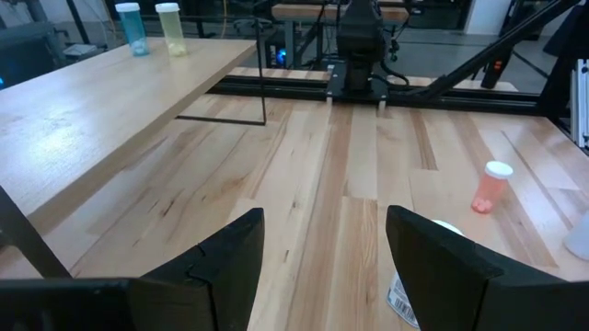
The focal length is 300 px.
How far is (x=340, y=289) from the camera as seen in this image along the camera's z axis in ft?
0.91

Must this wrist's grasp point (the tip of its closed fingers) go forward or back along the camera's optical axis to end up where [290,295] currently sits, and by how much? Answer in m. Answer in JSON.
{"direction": "forward", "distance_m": 0.164}

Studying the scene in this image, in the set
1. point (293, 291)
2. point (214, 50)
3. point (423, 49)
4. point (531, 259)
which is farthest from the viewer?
point (423, 49)

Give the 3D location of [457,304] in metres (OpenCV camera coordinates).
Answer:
(0.035, 0.030, 0.065)

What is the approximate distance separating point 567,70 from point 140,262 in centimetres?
72.2

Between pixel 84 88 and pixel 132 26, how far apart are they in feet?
0.44

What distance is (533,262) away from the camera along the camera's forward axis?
299mm

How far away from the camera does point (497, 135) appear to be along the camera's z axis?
50.9 cm

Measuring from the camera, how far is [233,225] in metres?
0.09

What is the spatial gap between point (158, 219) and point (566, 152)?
0.60 m

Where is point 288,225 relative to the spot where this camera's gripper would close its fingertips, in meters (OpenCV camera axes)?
(-0.020, 0.047, 0.235)

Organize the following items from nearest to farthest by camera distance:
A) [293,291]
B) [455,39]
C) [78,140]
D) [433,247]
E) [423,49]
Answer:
[433,247], [78,140], [293,291], [423,49], [455,39]

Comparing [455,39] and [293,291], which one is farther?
[455,39]

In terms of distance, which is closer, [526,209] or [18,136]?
[18,136]

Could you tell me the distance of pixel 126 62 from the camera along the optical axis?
37.7 centimetres

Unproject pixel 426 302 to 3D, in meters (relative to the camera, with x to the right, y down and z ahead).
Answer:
(0.034, 0.036, 0.079)

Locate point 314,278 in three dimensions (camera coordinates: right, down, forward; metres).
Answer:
(0.016, 0.106, 0.288)

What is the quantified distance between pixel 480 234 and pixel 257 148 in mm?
327

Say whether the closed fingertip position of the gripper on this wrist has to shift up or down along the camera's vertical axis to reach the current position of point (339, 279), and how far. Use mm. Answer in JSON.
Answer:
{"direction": "down", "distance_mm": 88}

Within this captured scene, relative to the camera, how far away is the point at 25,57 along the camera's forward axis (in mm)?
2716

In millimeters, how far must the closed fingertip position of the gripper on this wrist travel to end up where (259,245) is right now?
27

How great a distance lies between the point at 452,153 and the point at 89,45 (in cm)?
421.1

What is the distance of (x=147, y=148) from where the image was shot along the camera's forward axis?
486mm

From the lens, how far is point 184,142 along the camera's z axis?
0.50 meters

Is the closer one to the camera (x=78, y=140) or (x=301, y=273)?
(x=78, y=140)

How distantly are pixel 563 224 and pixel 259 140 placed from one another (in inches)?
16.58

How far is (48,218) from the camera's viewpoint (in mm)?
164
